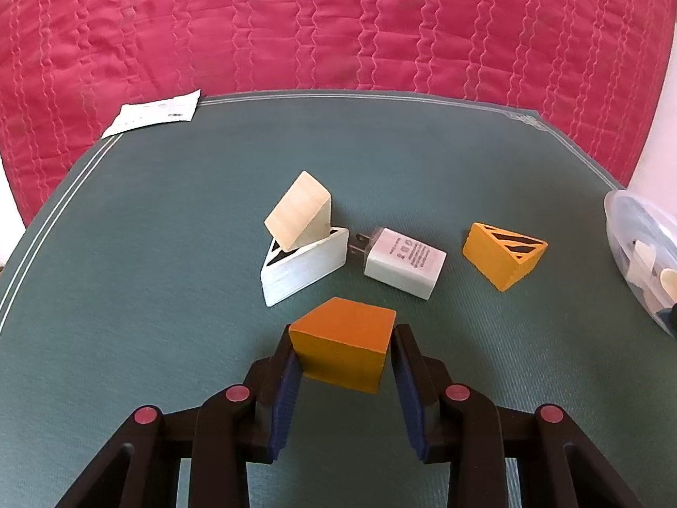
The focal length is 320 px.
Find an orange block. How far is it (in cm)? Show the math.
Location: (344, 352)
Edges: (288, 330), (387, 353)
Apparent size = √((387 − 288)² + (353 − 330)²) = 102 px
True size ≈ 3.2 cm
Depth = focal length × true size ÷ apparent size = 320 × 3.2 ÷ 102 = 10.0 cm
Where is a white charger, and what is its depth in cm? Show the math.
Location: (405, 261)
Edges: (384, 283), (404, 234)
Apparent size = √((404 − 384)² + (283 − 234)²) = 53 px
True size ≈ 3.2 cm
Depth = focal length × true size ÷ apparent size = 320 × 3.2 ÷ 53 = 19.3 cm
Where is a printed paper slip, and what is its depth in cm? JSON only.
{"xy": [155, 120], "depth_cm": 35.7}
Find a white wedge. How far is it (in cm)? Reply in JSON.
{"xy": [305, 269], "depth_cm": 17.6}
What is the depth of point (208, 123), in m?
0.357
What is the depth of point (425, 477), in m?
0.114
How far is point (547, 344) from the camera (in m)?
0.167
